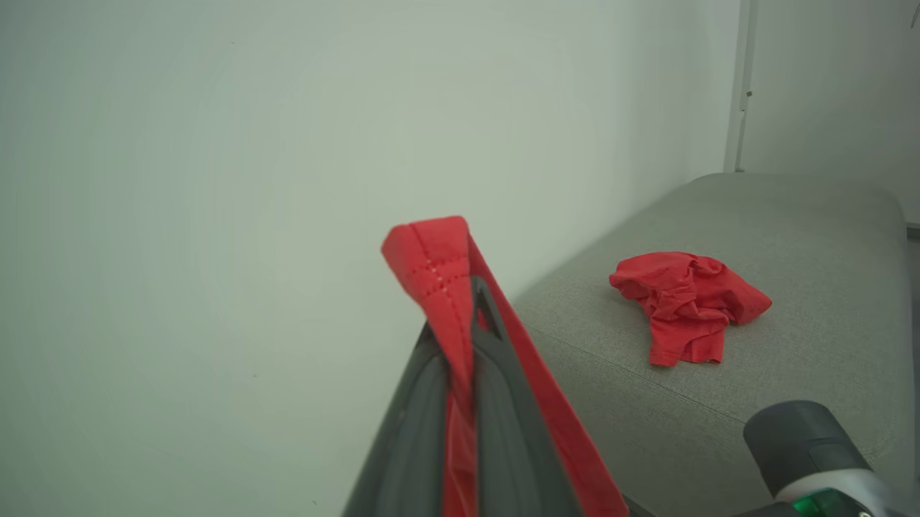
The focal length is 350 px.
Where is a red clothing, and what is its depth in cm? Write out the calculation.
Position in the image: (691, 293)
Endpoints: (629, 258), (723, 343)
Size in pixels = √((723 − 629)² + (343 − 258)²) = 127 px
Actual size ≈ 17.2 cm
Distance = focal length × actual size ÷ size in pixels = 350 × 17.2 ÷ 127 = 47.4 cm
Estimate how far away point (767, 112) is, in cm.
104.7
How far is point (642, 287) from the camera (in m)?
0.508
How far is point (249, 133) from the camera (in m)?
0.377
